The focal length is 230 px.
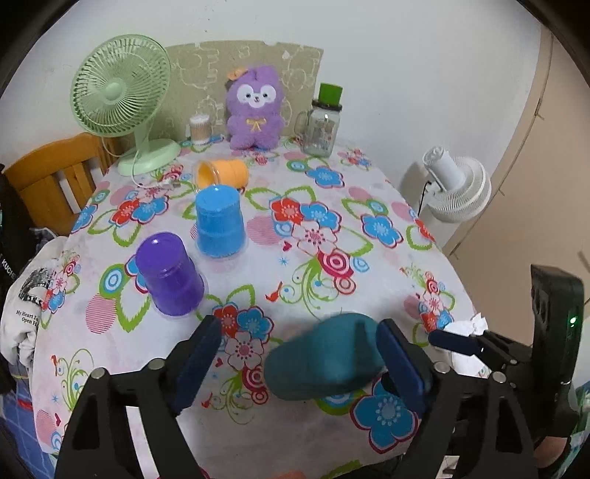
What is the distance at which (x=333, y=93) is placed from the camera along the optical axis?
15.98 inches

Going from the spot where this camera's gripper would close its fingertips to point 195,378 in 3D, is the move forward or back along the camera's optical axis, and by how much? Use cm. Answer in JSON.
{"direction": "back", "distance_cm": 5.3}

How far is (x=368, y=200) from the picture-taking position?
0.44 m

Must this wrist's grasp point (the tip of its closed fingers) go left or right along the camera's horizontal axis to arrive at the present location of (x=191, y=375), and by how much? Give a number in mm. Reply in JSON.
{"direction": "left", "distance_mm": 42}

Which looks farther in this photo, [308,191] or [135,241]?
[308,191]

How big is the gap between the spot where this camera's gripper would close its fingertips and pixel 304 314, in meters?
0.13

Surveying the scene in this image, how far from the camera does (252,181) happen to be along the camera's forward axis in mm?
417

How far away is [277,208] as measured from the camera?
1.225ft

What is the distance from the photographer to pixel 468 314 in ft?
0.95

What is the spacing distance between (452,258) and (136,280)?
1533 mm

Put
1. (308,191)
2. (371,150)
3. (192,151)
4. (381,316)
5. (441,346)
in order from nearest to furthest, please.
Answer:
(441,346), (381,316), (308,191), (192,151), (371,150)

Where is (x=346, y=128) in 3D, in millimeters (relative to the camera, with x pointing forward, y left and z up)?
(622, -155, 405)

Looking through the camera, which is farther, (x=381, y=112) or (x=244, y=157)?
(x=381, y=112)

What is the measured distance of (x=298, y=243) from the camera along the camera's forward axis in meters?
0.33

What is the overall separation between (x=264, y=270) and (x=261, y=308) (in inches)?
2.16

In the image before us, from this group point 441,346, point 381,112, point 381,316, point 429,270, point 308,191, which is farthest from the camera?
point 381,112

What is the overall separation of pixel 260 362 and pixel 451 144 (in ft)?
3.43

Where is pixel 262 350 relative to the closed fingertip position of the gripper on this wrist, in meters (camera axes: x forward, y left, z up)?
(0.094, 0.036, -0.065)

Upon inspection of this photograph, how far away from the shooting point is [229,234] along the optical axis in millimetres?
264

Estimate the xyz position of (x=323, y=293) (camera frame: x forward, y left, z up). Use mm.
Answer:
(282, -33, -46)

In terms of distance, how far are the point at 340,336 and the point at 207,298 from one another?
0.18 metres

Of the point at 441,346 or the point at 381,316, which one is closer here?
the point at 441,346

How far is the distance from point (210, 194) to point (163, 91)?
28.2cm

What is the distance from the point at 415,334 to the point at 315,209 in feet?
0.84

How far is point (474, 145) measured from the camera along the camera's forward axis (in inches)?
28.63

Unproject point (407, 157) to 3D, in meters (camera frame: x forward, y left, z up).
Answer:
(0.747, -0.430, 0.387)

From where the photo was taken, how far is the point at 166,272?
0.18 metres
